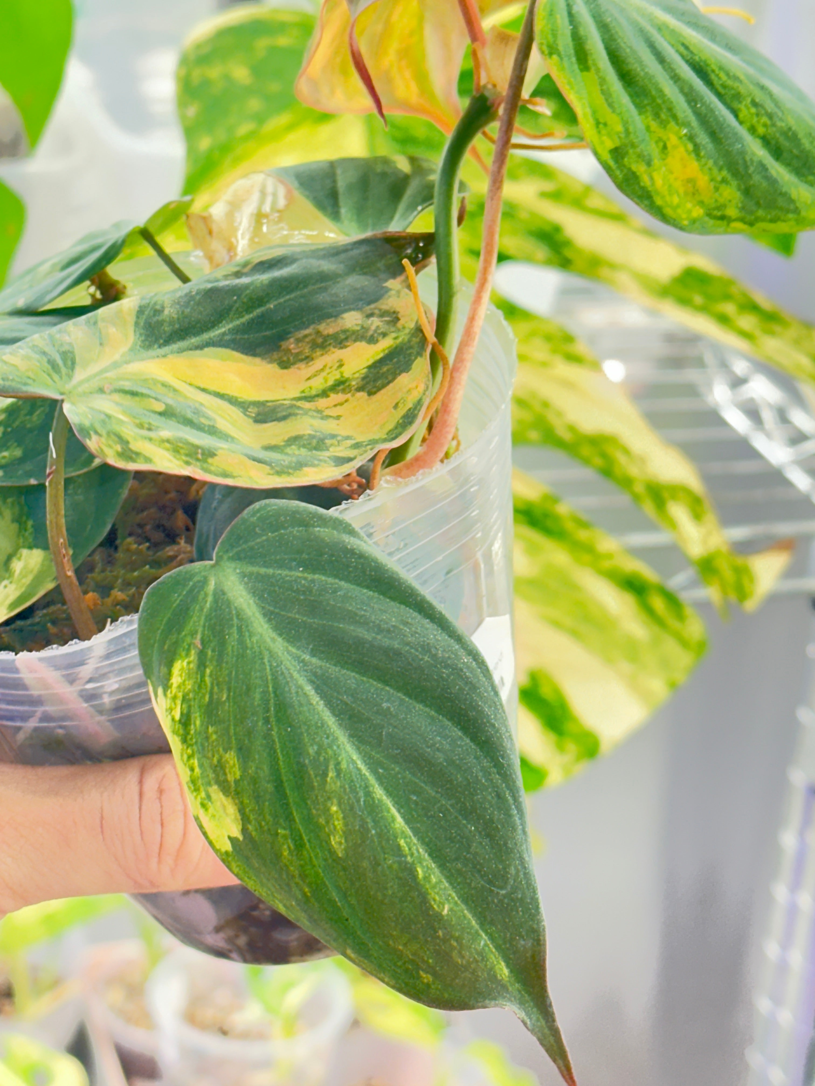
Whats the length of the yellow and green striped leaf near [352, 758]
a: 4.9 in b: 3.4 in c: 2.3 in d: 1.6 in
b
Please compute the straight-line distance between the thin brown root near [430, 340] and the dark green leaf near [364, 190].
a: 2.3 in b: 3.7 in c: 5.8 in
a
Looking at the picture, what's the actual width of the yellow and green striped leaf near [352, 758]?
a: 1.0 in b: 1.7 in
b
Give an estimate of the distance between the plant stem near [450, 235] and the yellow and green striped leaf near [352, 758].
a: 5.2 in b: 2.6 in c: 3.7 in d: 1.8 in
c
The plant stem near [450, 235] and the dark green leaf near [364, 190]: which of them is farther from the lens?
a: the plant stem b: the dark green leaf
b
